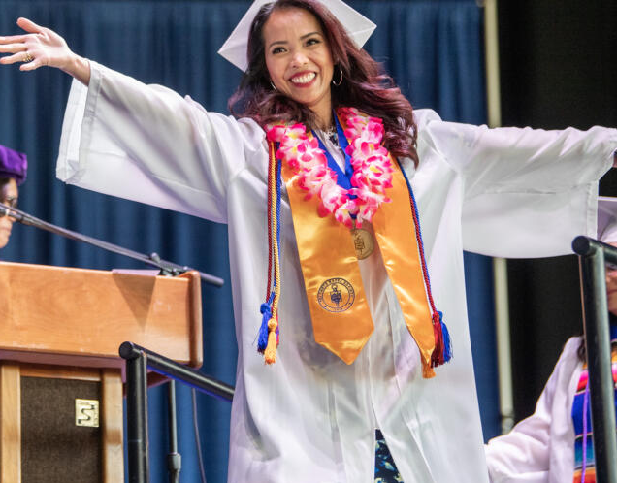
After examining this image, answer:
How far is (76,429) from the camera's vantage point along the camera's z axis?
16.3 feet

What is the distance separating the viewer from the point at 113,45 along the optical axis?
9849mm

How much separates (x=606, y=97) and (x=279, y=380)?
17.8ft

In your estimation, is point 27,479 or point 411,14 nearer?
point 27,479

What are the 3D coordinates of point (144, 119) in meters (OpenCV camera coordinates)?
(-0.34, -0.25, 4.73)

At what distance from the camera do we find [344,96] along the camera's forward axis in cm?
532

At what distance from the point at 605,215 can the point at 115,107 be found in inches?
81.2

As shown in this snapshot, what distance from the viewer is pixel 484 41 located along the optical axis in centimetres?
1010

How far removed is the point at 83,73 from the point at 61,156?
189 mm

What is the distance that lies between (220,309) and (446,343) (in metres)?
5.02

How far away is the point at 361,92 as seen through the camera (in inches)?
207

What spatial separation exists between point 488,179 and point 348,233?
65cm

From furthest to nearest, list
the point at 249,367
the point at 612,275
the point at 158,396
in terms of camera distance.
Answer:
the point at 158,396
the point at 612,275
the point at 249,367

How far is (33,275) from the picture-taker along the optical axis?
4.79m

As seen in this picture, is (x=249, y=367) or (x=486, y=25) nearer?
(x=249, y=367)

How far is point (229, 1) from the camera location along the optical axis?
9985mm

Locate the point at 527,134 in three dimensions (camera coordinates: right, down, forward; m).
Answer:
(0.50, -0.25, 5.24)

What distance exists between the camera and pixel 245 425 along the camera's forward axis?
4.47 meters

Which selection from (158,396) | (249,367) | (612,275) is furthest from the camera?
(158,396)

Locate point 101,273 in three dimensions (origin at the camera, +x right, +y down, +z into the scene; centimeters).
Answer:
(-45, 7, 492)

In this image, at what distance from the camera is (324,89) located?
513 cm

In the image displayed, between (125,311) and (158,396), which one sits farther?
(158,396)

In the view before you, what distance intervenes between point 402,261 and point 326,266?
0.16 metres
